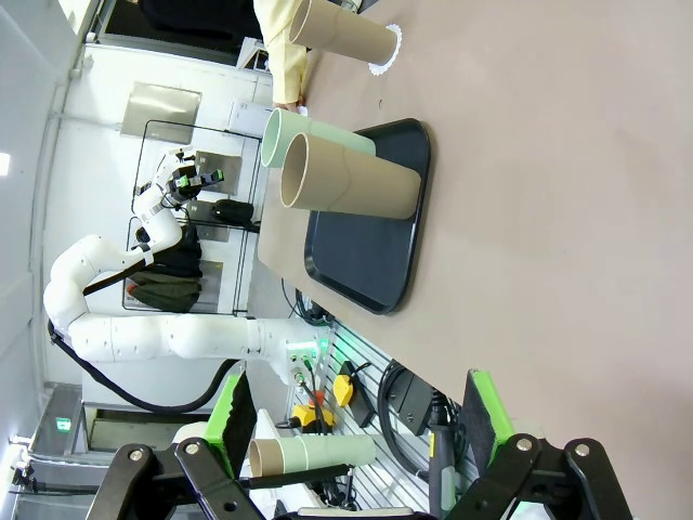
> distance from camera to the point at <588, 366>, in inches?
10.4 in
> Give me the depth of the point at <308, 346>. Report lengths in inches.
38.7 in
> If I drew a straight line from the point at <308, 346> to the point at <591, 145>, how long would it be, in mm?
829 mm
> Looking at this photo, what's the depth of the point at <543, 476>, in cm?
8.5 cm
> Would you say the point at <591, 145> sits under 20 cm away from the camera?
No
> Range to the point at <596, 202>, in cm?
27.0 cm
